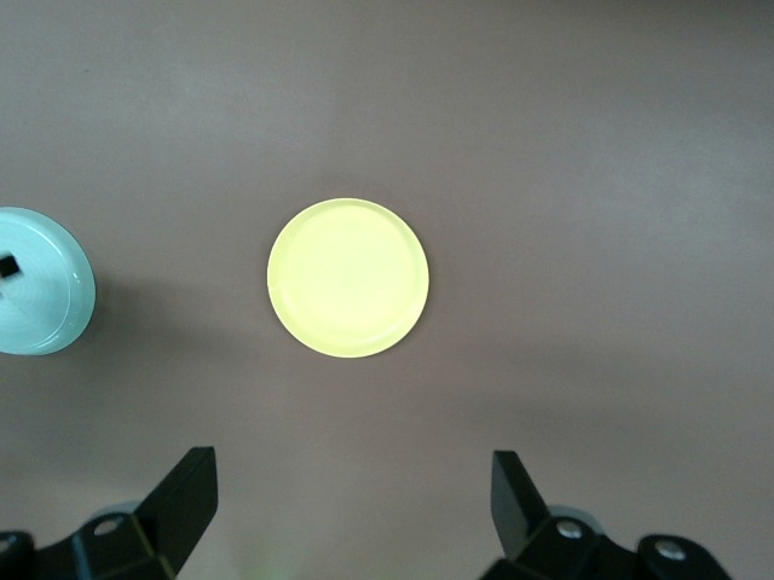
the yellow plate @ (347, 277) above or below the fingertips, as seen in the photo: above
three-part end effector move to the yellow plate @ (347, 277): 3.5 centimetres to the left; 3.2 centimetres up; 39.2 centimetres forward
